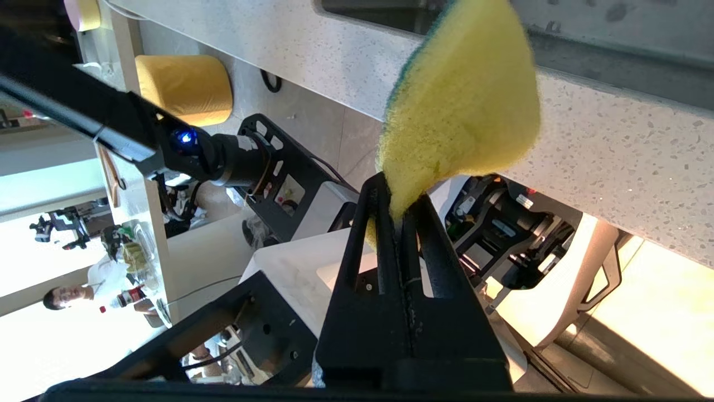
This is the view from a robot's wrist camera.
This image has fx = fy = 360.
### For my depth test, please say which of the point at (239,18) and the point at (623,128) is the farther object.
The point at (239,18)

### For my depth test, please say which of the point at (18,261) and the point at (648,350) is the farther object.
The point at (18,261)

### For my depth test, please say which of the point at (266,162) and the point at (313,80) is the farther object.
The point at (266,162)

### Please report the distance between the lens and the point at (269,87).
About 2.029 meters

